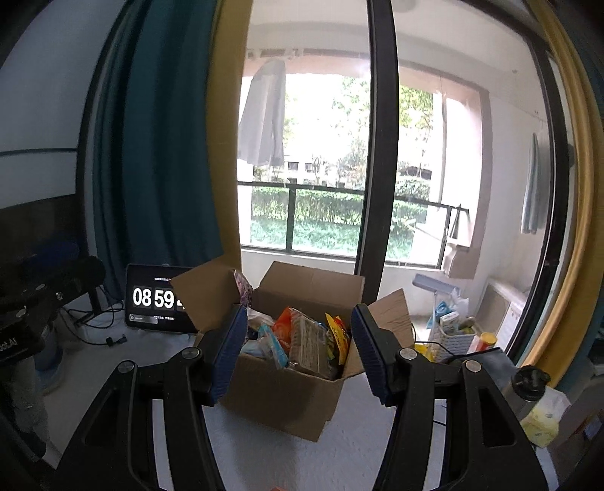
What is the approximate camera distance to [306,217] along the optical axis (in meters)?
2.10

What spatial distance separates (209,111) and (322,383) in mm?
556

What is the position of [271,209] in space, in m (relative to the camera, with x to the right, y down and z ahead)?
(-0.252, -0.347, 2.121)

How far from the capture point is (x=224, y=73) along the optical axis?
1.252 ft

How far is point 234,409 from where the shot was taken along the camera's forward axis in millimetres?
344

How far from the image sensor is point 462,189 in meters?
1.81

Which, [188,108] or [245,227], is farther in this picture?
[245,227]

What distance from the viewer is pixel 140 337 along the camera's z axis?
473mm

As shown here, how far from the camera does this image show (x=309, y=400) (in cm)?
31.1

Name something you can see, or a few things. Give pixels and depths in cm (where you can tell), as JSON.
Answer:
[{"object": "white desk", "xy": [359, 446]}, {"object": "clock screen", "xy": [159, 302], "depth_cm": 52.7}, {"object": "snacks", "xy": [306, 340], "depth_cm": 38.0}, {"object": "white basket", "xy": [451, 340], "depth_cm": 41.6}]

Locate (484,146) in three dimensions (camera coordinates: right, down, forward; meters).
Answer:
(1.730, -0.933, 1.500)

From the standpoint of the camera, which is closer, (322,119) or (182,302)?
(182,302)

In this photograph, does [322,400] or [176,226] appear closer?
[322,400]

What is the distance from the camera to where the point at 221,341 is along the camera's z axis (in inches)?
3.31

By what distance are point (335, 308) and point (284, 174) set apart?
1.70 metres

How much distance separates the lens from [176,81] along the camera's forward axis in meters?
0.40

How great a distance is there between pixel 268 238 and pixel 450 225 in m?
1.82

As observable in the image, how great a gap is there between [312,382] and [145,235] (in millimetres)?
560
